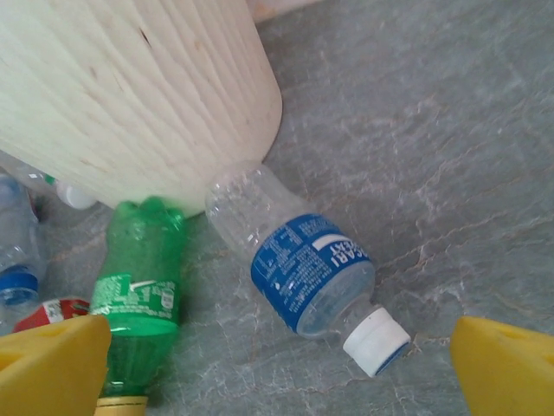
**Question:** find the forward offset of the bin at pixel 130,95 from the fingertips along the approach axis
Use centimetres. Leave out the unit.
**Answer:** 14.1

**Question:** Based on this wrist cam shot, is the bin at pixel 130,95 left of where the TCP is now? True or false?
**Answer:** True

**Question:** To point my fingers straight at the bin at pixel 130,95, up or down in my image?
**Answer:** up

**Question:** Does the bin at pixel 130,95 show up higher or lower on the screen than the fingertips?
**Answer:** Higher

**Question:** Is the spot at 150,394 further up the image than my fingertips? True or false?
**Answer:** False

